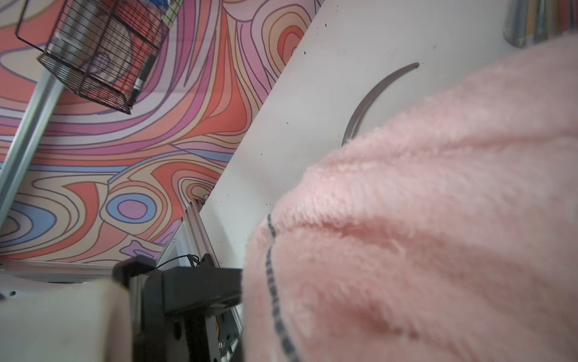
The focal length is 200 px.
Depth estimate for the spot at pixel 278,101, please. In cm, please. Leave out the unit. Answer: 53.0
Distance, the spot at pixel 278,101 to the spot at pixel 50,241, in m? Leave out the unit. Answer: 0.674
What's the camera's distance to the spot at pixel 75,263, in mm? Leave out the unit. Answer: 552
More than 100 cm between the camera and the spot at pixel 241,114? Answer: No.
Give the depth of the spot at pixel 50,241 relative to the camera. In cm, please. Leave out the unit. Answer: 51.6
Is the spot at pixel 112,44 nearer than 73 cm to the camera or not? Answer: Yes.
